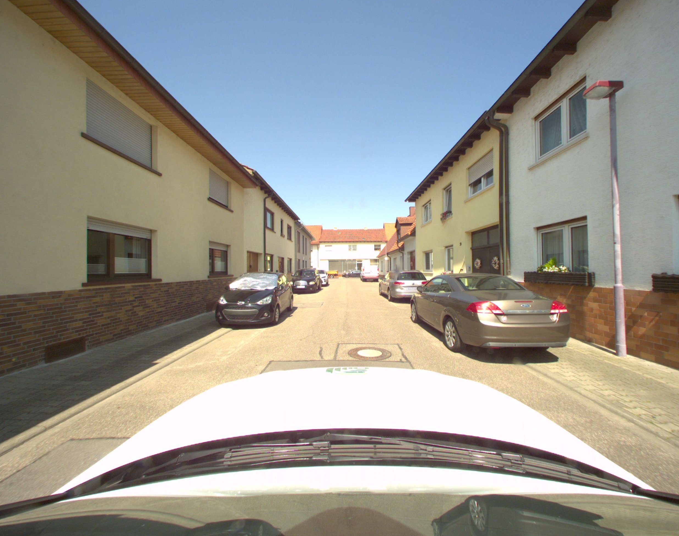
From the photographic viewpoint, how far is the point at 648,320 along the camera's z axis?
4.16 metres

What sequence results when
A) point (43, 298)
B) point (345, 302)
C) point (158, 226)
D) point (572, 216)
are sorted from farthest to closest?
1. point (345, 302)
2. point (158, 226)
3. point (572, 216)
4. point (43, 298)

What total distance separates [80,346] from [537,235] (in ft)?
33.9

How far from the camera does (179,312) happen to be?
798 cm

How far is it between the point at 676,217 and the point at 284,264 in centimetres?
1991

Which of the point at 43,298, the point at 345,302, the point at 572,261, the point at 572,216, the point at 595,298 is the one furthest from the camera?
the point at 345,302

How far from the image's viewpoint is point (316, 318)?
8305 millimetres

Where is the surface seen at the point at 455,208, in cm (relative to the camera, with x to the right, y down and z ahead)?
(508, -256, 1157)

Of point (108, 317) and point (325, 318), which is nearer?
point (108, 317)

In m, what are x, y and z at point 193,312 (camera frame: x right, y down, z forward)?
(-4.67, 1.42, 8.69)

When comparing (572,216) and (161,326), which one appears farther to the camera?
(161,326)

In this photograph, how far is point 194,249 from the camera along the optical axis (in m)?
8.83

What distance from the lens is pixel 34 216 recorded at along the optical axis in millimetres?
4325

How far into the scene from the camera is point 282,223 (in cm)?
2115

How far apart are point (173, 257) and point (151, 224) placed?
3.80 ft

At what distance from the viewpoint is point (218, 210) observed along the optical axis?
34.6ft

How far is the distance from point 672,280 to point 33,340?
958 centimetres

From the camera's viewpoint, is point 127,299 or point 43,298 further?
point 127,299

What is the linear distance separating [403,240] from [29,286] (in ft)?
64.7

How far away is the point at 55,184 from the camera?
4.64 meters

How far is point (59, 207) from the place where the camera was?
4.67 m

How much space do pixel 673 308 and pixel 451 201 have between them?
886 centimetres

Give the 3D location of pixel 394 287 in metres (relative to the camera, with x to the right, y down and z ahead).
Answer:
(2.47, 0.87, 11.84)
